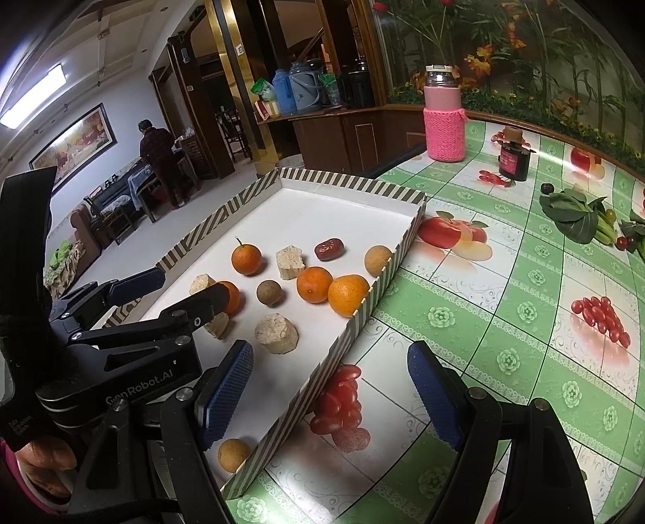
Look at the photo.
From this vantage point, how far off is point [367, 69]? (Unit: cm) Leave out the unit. 103
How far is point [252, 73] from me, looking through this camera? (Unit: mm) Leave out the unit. 1358
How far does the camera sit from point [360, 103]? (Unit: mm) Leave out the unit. 1139
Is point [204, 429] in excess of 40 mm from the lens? yes
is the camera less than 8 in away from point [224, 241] no
